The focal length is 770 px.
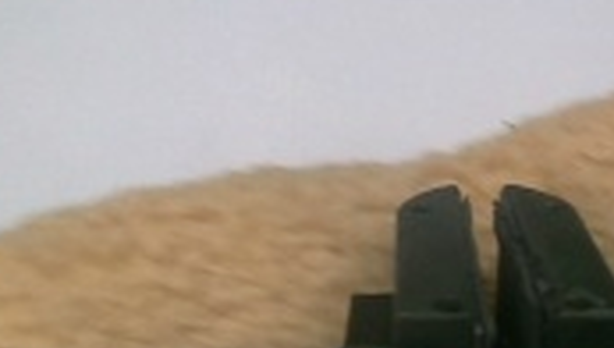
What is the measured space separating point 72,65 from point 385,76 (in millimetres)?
124

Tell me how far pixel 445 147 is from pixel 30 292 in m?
0.194

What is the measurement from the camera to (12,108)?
0.308 metres

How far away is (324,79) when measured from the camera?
30.6 cm

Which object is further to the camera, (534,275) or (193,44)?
(193,44)

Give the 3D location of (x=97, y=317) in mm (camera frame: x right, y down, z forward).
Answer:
(-26, 18, 100)

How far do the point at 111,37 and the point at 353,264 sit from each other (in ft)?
0.818

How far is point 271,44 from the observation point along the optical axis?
0.323 metres

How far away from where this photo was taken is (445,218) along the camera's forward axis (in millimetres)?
96

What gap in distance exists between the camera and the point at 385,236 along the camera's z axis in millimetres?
116

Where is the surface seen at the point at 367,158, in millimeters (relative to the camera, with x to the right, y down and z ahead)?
(22, -5, 275)

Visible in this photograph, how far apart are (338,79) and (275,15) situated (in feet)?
0.163

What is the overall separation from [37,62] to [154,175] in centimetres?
8.5

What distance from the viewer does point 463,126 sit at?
0.281 meters

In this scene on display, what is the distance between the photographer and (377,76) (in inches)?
11.98

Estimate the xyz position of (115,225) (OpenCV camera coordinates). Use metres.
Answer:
(-0.027, 0.008, 0.117)

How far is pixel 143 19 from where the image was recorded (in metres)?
0.340

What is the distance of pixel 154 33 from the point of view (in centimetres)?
33.3

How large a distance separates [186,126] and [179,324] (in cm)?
20.0
